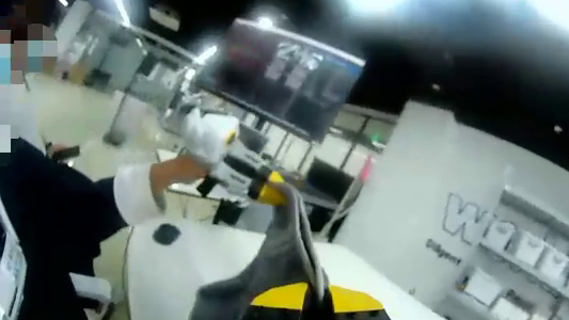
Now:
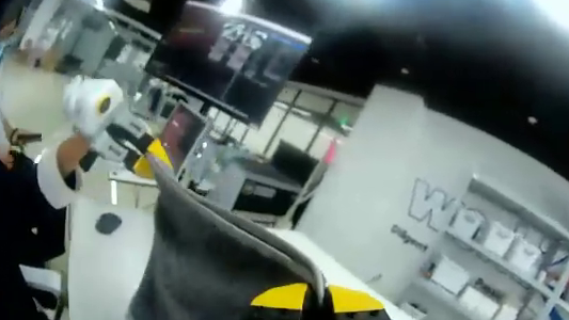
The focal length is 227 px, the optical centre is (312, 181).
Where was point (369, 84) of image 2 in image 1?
[402, 101]
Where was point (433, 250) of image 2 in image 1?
[467, 263]
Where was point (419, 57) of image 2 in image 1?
[447, 73]
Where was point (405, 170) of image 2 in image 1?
[438, 185]
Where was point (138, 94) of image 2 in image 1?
[168, 110]
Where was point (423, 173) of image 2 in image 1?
[455, 187]
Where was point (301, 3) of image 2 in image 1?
[331, 22]
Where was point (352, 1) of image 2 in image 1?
[381, 19]
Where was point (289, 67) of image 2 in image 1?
[346, 88]
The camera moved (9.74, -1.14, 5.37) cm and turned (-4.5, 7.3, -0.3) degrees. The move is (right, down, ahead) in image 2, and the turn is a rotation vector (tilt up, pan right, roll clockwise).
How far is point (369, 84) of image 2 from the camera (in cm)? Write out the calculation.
Same point in image 1: (402, 101)
Lens distortion: too large to triangulate
Depth by eye: about 324.1 cm
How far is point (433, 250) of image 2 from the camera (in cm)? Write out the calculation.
Same point in image 1: (467, 263)
Lens distortion: too large to triangulate
Depth by eye: about 223.4 cm
